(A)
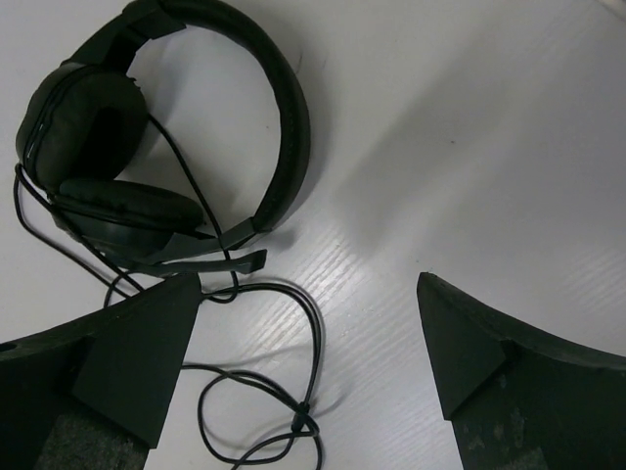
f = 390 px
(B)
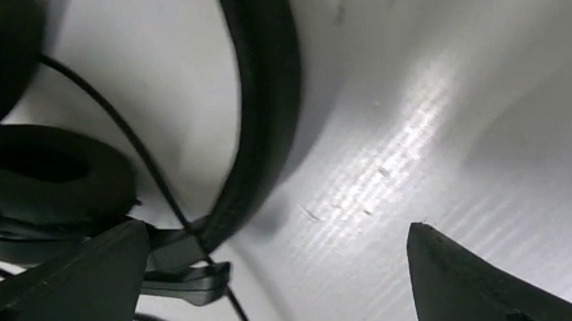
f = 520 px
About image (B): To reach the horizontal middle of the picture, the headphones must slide right.
